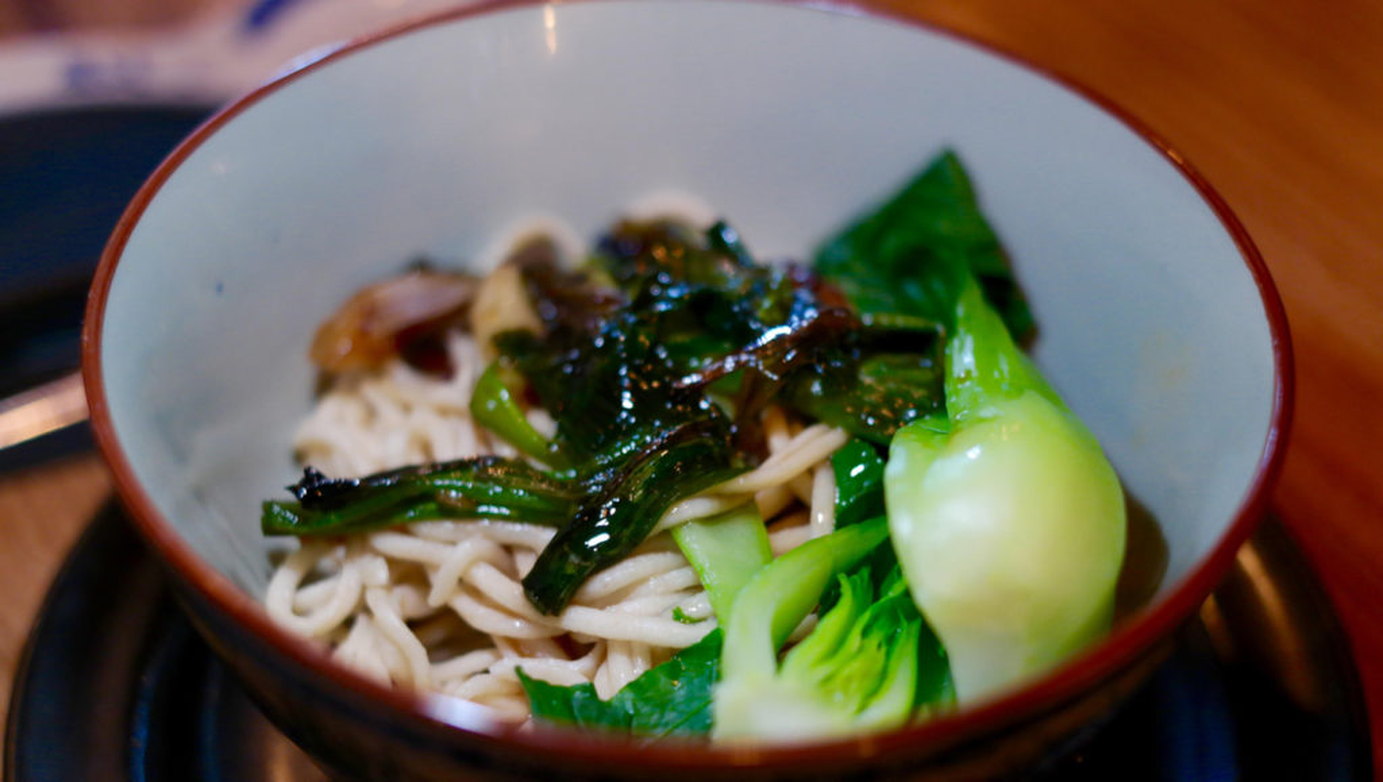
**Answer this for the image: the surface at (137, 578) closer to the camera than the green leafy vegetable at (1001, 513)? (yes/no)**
no

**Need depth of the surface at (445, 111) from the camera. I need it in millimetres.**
234mm

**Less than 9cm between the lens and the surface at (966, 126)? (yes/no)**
no

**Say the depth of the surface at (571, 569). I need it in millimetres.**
185mm

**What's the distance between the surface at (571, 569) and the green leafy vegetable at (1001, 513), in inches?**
2.5in

